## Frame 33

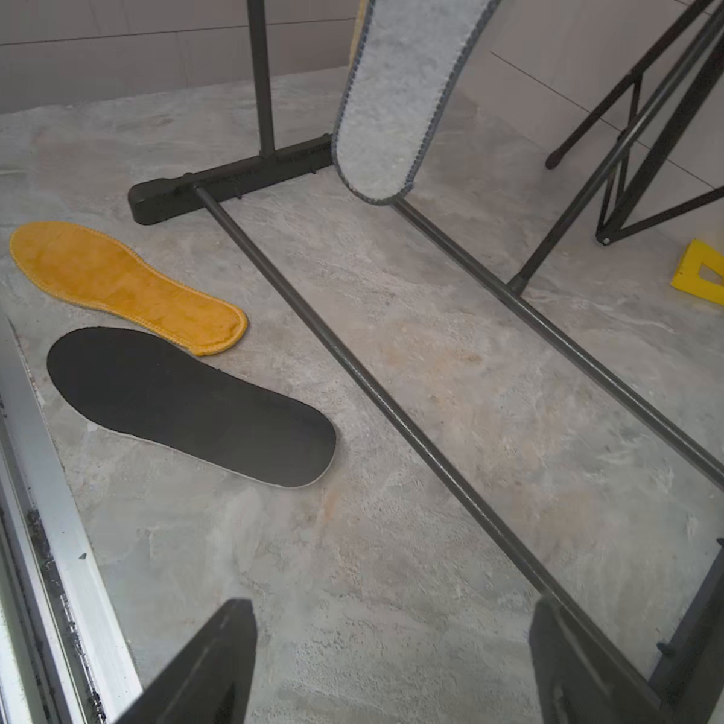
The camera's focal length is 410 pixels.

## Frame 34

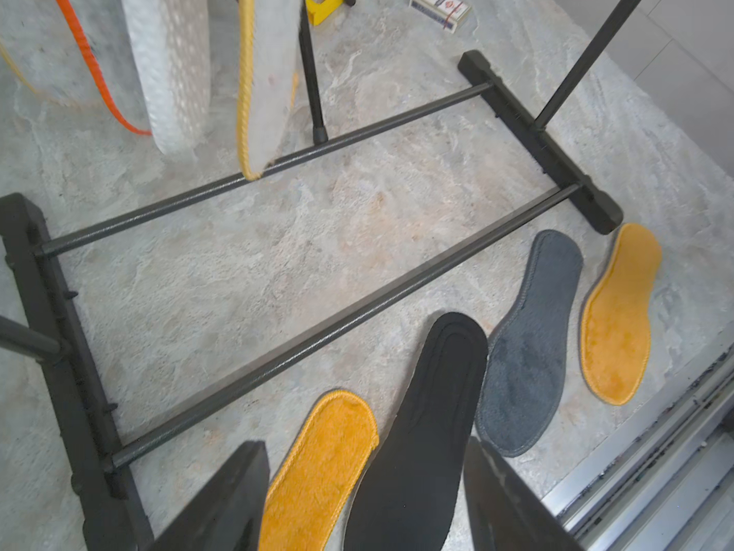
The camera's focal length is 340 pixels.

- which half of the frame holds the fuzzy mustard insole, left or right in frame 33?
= left
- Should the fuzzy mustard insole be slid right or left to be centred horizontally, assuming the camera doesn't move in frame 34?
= left
